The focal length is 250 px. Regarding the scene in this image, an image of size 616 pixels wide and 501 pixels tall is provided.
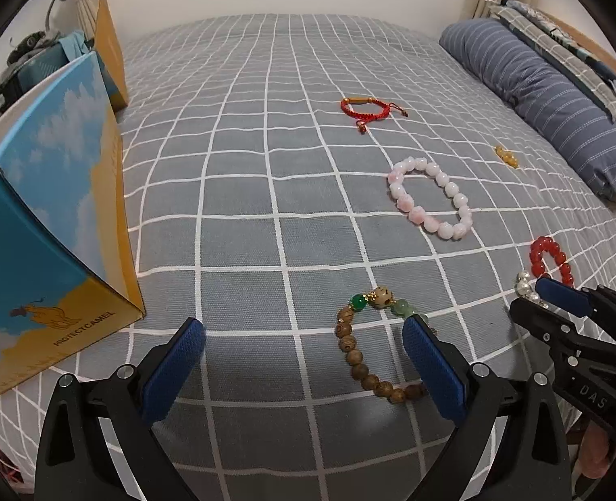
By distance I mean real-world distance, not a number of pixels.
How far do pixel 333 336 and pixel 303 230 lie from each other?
65 millimetres

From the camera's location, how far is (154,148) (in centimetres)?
18.8

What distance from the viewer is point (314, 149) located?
192 millimetres

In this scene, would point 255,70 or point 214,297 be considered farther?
point 255,70

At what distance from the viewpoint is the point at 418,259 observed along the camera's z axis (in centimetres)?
14.6

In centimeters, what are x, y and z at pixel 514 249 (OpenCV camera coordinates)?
(17.7, -0.1, 15.8)

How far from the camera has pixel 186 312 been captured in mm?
118

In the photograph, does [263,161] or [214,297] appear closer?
[214,297]

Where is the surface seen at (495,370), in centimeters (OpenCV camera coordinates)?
(11.5, 7.2, 10.6)

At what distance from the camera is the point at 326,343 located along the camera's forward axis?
4.62 inches

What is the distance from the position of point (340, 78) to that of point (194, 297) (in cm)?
38.1

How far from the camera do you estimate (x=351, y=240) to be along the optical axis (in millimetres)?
150

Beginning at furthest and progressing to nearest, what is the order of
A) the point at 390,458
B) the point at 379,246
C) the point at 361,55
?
the point at 361,55 → the point at 379,246 → the point at 390,458

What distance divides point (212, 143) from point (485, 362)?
10.28 inches

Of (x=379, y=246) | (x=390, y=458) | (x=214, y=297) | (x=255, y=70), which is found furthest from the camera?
(x=255, y=70)

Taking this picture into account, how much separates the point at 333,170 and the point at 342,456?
181 millimetres

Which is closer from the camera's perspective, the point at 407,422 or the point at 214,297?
the point at 407,422

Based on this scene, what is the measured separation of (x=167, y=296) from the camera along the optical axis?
4.79 inches

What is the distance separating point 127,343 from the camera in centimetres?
10.5

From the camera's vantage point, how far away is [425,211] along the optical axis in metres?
0.167

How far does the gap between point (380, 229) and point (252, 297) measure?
0.296 ft

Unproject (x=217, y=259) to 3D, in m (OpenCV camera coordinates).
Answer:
(-0.052, 0.005, 0.135)

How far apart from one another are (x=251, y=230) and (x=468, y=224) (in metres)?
0.153
